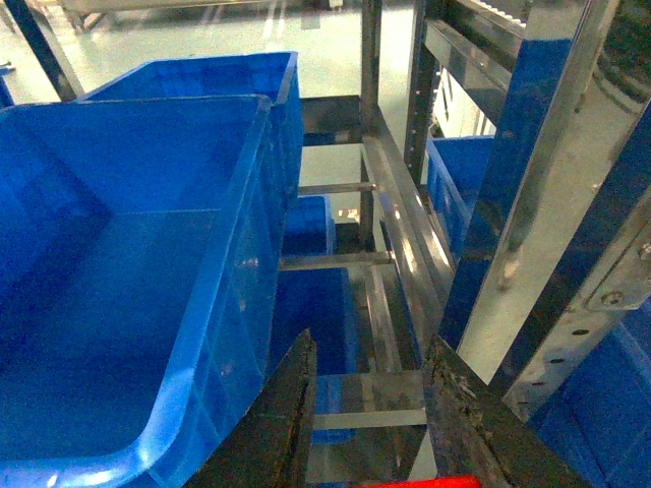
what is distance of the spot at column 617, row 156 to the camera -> approximately 0.167 m
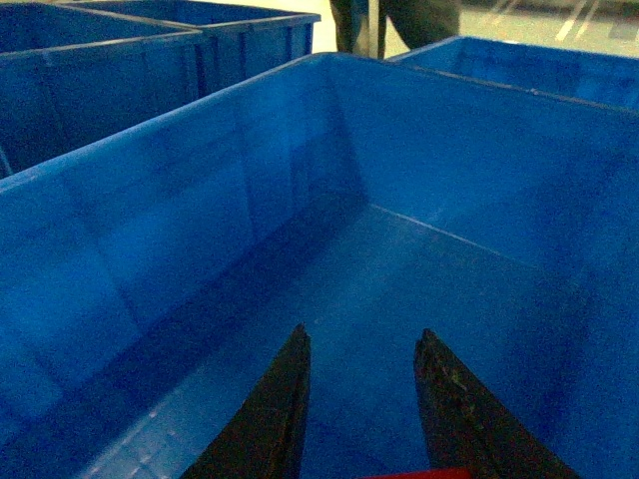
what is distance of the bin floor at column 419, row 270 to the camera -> approximately 0.392 m
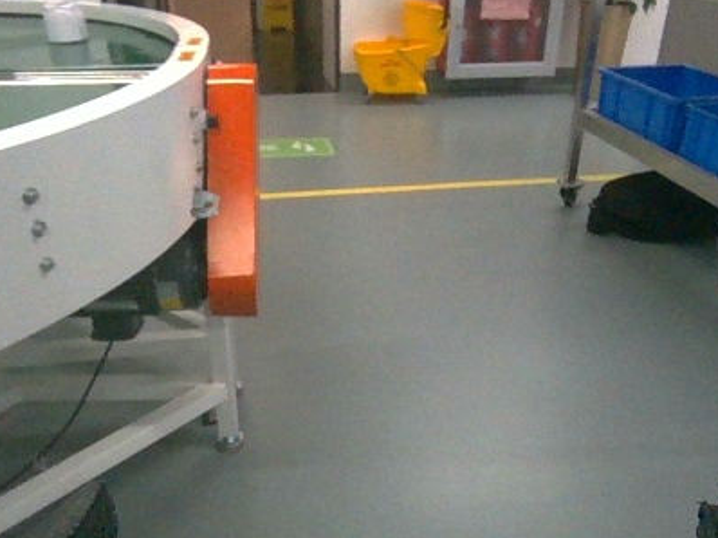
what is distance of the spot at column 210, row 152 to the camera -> approximately 1.248 m
